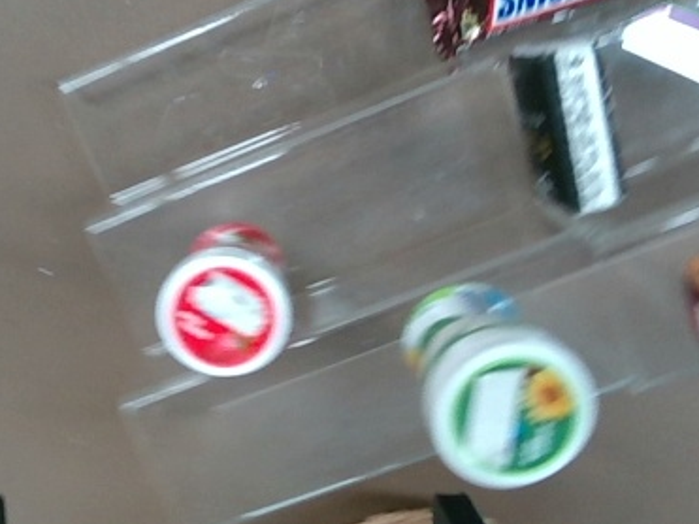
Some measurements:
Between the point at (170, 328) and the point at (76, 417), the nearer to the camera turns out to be the point at (170, 328).
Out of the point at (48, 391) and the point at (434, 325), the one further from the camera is the point at (48, 391).
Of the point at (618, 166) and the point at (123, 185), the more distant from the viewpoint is the point at (123, 185).
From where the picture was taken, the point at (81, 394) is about 490 mm away.
